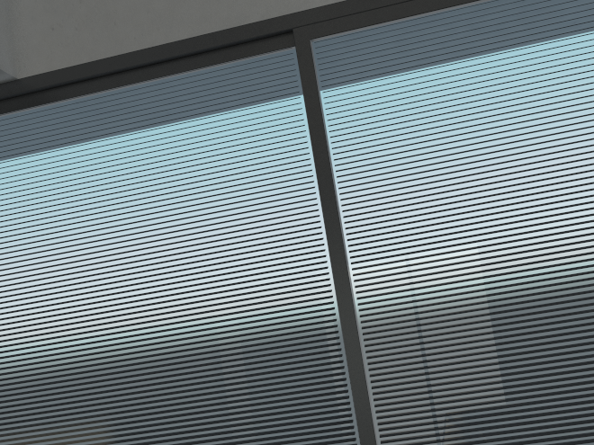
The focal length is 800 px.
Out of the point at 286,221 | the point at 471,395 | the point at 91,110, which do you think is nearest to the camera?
the point at 471,395

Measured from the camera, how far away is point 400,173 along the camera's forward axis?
2.49 meters

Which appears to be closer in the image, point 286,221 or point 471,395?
point 471,395

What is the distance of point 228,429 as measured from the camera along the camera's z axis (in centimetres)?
252

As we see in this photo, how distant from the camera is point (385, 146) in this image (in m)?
2.51

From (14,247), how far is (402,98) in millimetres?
1403

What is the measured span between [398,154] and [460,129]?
7.9 inches

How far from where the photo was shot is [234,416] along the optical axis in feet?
8.26

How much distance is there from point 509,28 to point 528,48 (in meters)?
0.09

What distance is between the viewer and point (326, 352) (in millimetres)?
2453

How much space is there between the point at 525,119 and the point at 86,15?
1.49m

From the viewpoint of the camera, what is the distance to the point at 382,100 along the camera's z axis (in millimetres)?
2526

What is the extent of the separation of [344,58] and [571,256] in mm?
924

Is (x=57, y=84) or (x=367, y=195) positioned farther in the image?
(x=57, y=84)

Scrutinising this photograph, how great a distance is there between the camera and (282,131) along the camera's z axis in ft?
8.54

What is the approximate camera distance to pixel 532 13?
2468mm

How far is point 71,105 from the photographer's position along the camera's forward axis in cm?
276

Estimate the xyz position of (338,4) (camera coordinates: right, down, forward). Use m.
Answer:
(0.13, -0.69, 2.59)

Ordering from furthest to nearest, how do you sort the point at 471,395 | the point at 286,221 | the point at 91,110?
the point at 91,110, the point at 286,221, the point at 471,395

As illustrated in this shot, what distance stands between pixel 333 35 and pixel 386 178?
495mm

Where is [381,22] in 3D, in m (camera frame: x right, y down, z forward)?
(0.26, -0.63, 2.56)

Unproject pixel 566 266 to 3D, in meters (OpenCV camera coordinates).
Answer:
(0.79, 0.13, 2.36)

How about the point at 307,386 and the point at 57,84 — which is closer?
the point at 307,386
